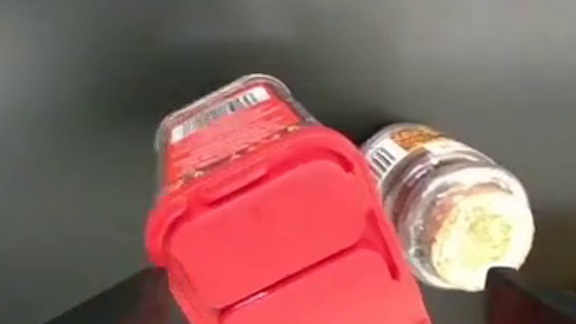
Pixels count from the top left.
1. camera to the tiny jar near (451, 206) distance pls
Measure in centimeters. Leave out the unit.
14.3
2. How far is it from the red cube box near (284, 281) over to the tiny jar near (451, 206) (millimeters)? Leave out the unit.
55
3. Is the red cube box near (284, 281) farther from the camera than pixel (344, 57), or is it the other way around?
pixel (344, 57)
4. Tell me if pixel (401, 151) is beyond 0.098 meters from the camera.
Yes
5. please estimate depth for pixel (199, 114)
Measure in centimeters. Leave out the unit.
15.9
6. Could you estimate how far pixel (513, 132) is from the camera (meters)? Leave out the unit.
0.208
